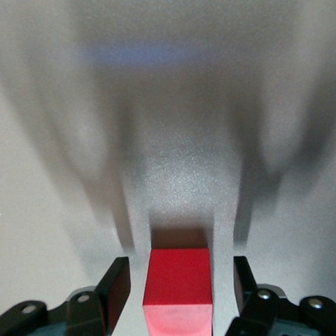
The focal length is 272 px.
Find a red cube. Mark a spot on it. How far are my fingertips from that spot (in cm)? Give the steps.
Where the fingertips would meet: at (181, 267), depth ≈ 16.4 cm
Red cube: at (178, 276), depth ≈ 14.2 cm
Forward = object depth - fingertip depth = 14.2 - 16.4 = -2.2 cm
Right of the fingertips ≈ 0.0 cm
Down from the fingertips ≈ -0.3 cm
Total distance = √(forward² + right² + down²) = √((-2.2)² + 0.0² + (-0.3)²) = 2.2 cm
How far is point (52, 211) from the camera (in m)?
0.144
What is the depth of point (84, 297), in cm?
11.1
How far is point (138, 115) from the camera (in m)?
0.115
